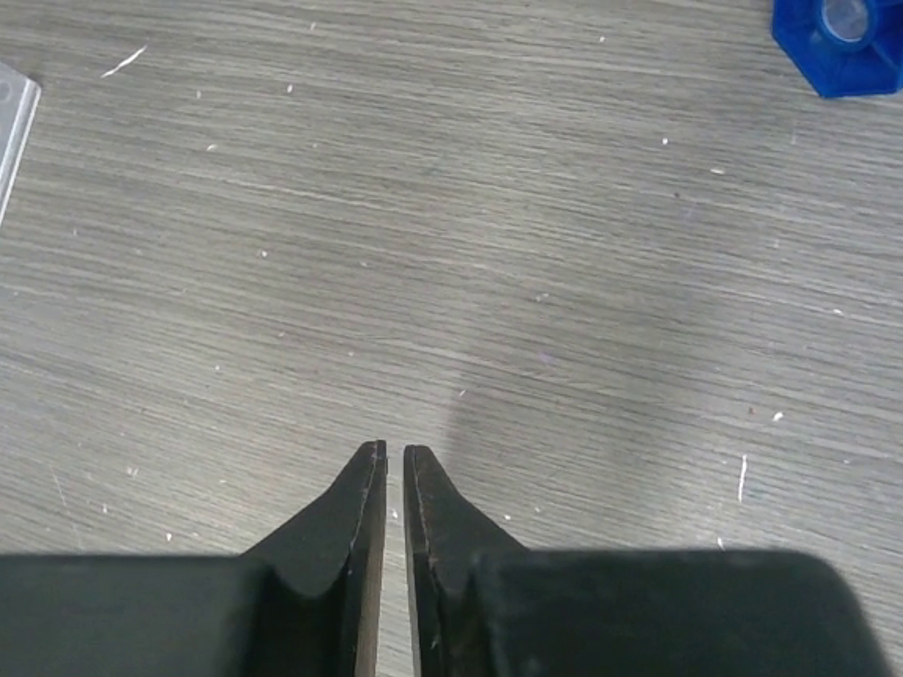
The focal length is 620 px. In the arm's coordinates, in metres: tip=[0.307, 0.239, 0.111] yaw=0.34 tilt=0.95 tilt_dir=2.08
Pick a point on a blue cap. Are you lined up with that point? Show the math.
Blue cap: at (848, 46)
Going straight down, the gripper lands at: (455, 442)
Offset right in the picture: about 0.131 m
Offset up in the picture: about 0.127 m
Picture right, in the arm's axes = (cos(yaw), sin(yaw)) = (cos(0.34), sin(0.34)) = (0.943, 0.333)
Picture up, in the arm's axes = (-sin(yaw), cos(yaw)) = (-0.333, 0.943)
Move = offset right * picture right + offset up * picture up = 0.131 * (0.943, 0.333) + 0.127 * (-0.333, 0.943) = (0.081, 0.163) m
Goal = tip + move = (0.307, 0.239) + (0.081, 0.163) = (0.388, 0.402) m
Length of the move = sqrt(0.081^2 + 0.163^2) = 0.182 m
Lined up (within 0.02 m)? 0.182 >= 0.02, so no
